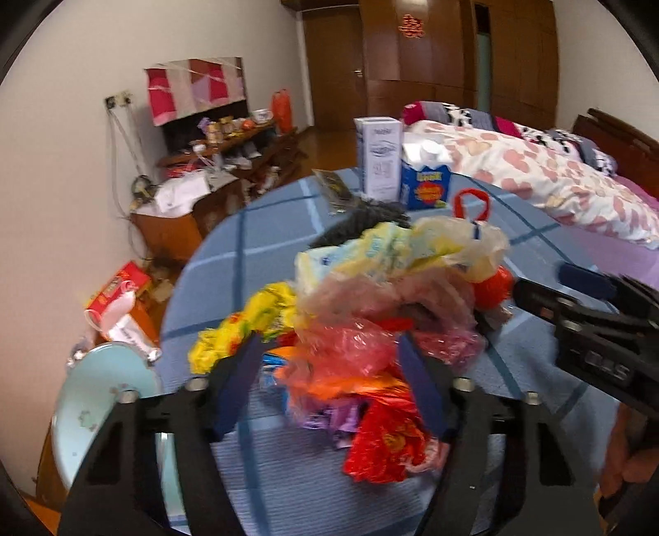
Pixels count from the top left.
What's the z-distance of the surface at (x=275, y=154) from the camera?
169.3 cm
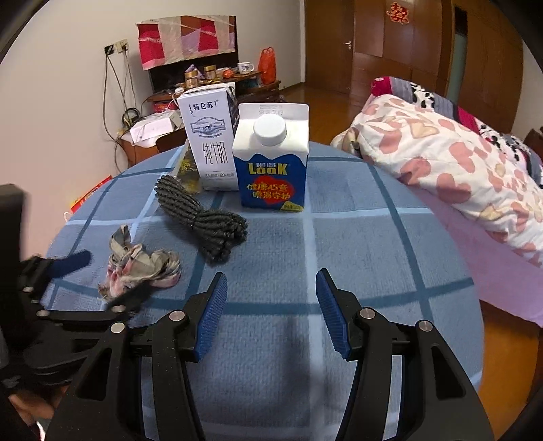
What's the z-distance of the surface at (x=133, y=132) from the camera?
84.2 cm
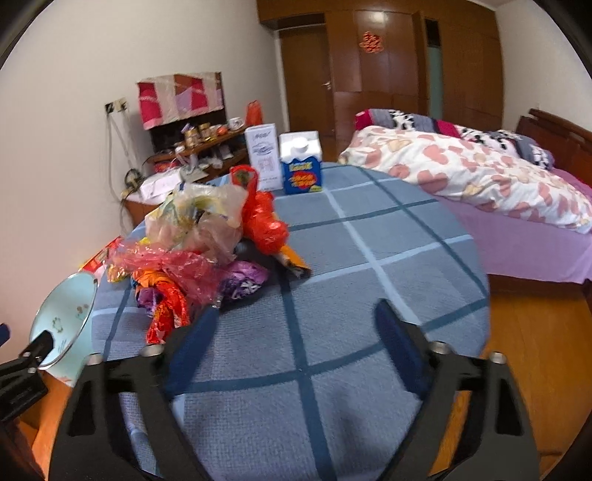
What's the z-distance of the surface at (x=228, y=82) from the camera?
205.6 cm
